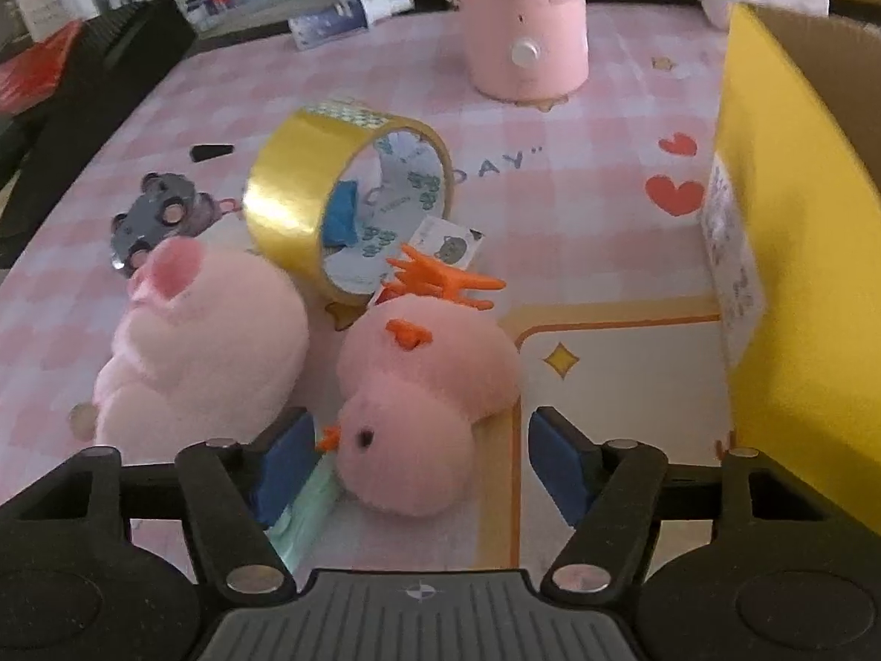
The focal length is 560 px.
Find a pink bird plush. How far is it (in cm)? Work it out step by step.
Location: (426, 368)
Opposite edges: (402, 514), (442, 299)
Size in pixels = √((442 − 402)² + (514 − 299)²) = 219 px
True size ≈ 7.2 cm
Distance from the camera = focal length × true size / size in pixels = 560 × 7.2 / 219 = 18.4 cm
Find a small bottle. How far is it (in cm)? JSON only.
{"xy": [335, 22], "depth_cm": 46.4}
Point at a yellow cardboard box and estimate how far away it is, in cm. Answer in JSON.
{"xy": [868, 209], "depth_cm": 9.1}
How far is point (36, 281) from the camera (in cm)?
32.4
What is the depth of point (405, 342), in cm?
17.0
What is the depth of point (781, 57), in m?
0.14
